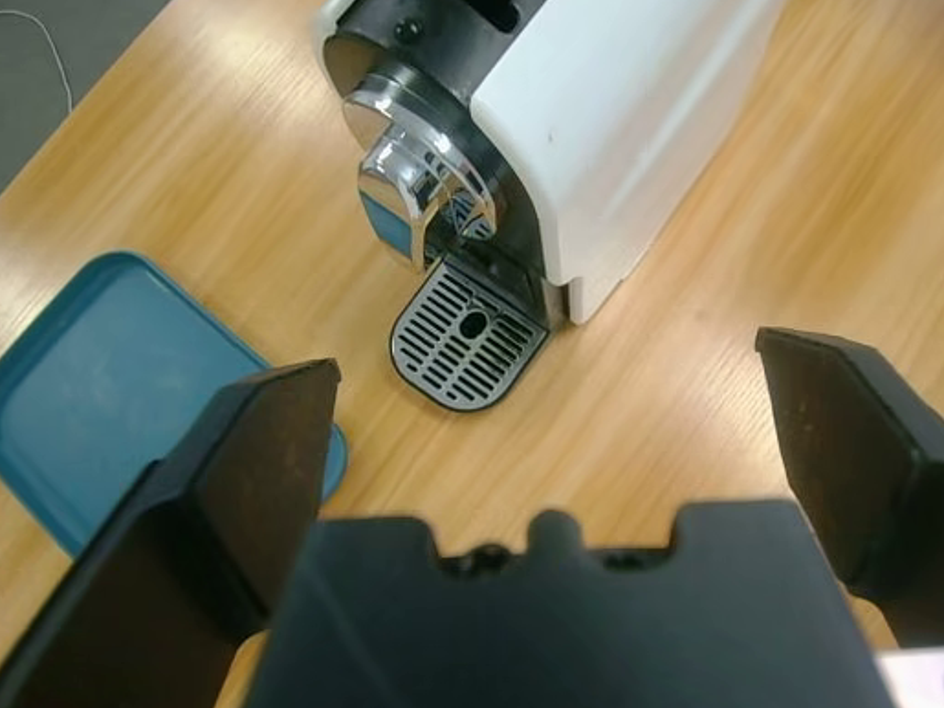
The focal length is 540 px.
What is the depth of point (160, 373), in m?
0.365
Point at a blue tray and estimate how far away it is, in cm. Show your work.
Location: (112, 373)
Edges: (7, 483), (192, 300)
Apparent span = √((192 - 7)² + (483 - 300)²) = 260 px
Physical span ≈ 17.0 cm
Distance from the camera = focal length × physical span / apparent span = 540 × 17.0 / 260 = 35.3 cm
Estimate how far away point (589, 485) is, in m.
0.343
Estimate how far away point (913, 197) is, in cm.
36.3
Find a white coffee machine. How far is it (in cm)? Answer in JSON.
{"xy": [539, 81], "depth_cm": 15.2}
